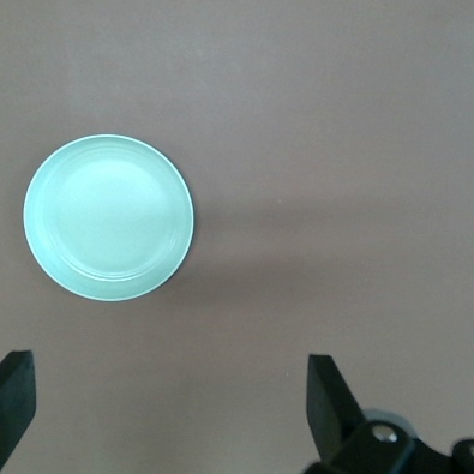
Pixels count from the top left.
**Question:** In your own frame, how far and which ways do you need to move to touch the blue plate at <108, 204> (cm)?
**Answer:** Left: 10.3 cm, up: 0.2 cm and forward: 40.0 cm

